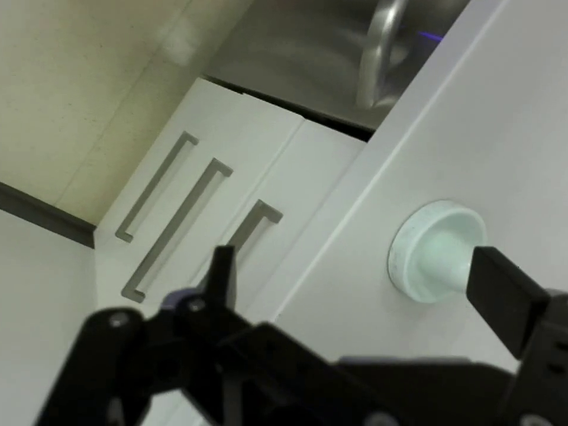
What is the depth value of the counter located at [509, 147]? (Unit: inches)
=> Maybe 17.1 in.
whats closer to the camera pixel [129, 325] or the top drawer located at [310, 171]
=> I'd say pixel [129, 325].
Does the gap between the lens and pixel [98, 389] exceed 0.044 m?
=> yes
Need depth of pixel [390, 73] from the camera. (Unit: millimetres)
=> That's 455 mm.
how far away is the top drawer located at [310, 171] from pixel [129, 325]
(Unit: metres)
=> It comes to 0.402 m.
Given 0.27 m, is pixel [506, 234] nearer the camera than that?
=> no
